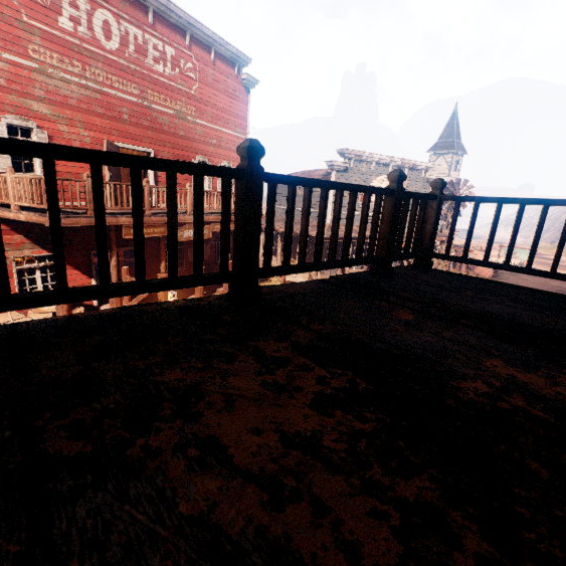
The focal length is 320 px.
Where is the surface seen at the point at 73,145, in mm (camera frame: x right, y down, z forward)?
(-7188, -4709, 10808)

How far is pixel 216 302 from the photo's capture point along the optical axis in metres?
2.36

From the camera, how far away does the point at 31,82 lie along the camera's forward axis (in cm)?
948

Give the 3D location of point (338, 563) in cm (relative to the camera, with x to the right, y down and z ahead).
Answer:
(12, 60, 68)

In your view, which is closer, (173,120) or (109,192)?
(109,192)

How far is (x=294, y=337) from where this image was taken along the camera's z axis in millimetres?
1862

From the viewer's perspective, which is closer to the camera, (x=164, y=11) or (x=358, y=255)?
(x=358, y=255)

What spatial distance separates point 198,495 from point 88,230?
13.3m

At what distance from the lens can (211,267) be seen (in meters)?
16.8

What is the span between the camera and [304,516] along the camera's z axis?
78 cm

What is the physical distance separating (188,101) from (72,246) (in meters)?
8.57

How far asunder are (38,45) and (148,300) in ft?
30.1

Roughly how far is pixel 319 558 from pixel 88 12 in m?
15.2

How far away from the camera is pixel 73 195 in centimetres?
1108

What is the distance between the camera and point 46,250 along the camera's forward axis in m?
10.6

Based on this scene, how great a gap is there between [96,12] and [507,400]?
15264mm

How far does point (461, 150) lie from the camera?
4597 centimetres

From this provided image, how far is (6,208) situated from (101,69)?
6019 millimetres

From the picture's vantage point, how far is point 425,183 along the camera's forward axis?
83.7ft

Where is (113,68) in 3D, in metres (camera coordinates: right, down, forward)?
(-6.19, -7.76, 11.58)

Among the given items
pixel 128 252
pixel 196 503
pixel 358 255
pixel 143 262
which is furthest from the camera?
pixel 128 252

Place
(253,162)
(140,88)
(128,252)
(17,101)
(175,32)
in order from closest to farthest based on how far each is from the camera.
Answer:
(253,162) < (17,101) < (140,88) < (175,32) < (128,252)

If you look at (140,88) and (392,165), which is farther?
(392,165)
